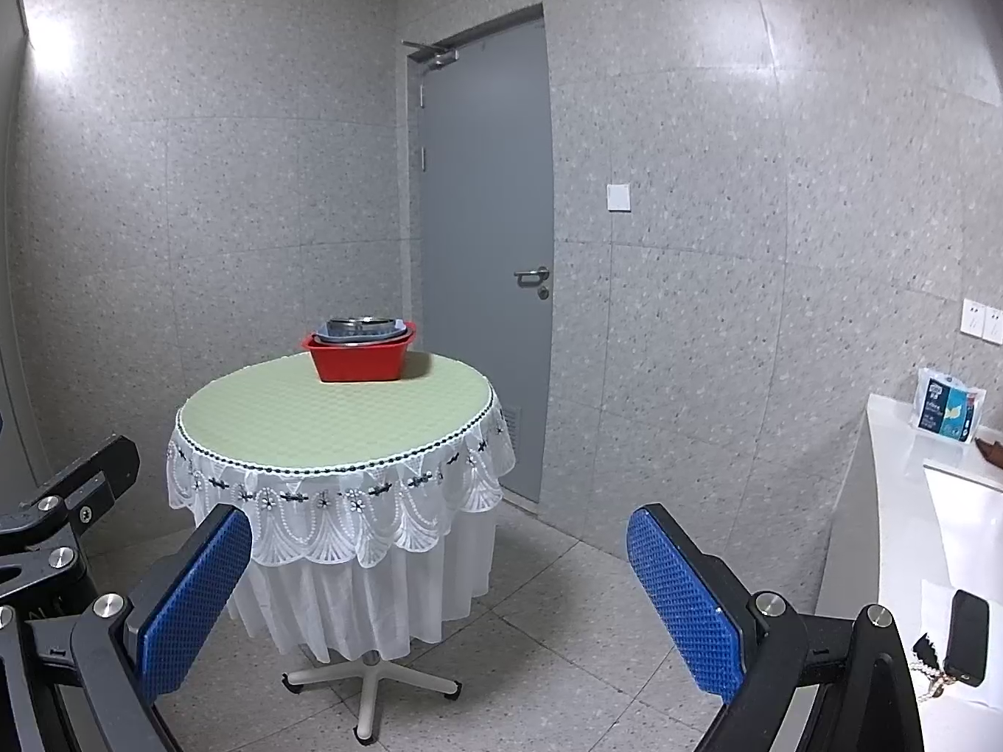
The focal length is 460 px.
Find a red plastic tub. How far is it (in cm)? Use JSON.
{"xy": [337, 362], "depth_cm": 86.3}
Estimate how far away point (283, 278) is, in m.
1.889
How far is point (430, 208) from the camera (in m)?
2.153
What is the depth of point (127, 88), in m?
1.216
